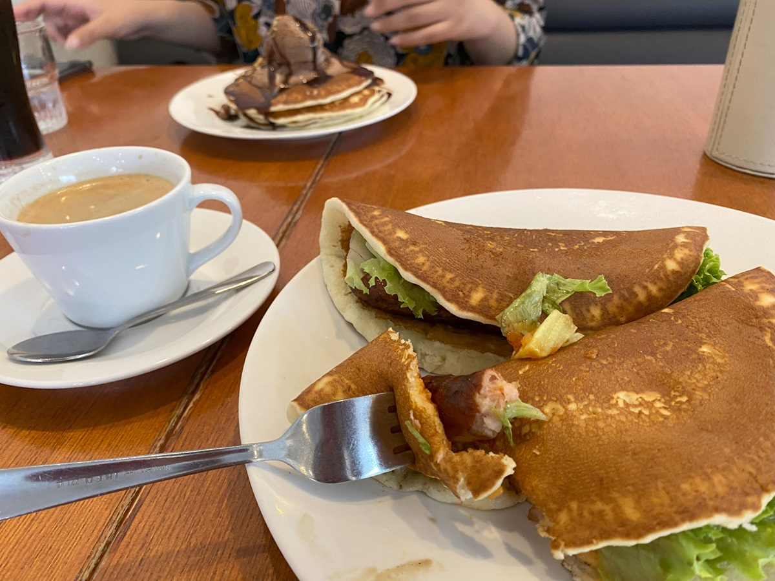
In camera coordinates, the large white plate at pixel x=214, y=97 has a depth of 57.4 cm.
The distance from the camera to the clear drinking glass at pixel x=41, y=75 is 55.9 cm.
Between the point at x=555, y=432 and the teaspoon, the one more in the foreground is the point at x=555, y=432.
